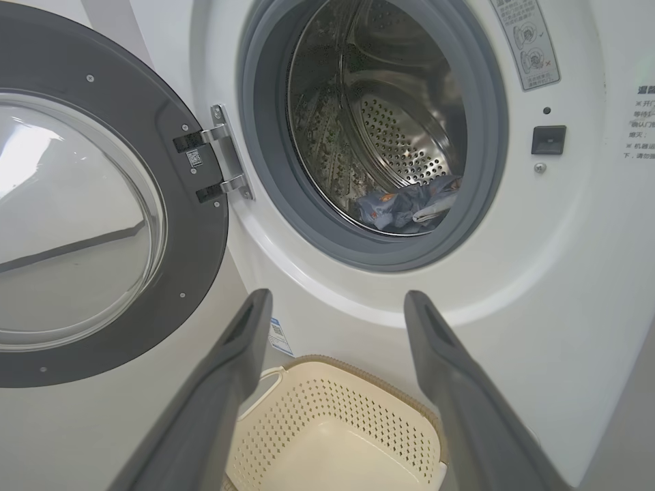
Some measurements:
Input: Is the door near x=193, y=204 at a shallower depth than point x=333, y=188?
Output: Yes.
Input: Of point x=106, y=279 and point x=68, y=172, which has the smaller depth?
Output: point x=68, y=172
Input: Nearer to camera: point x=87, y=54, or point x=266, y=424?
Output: point x=87, y=54
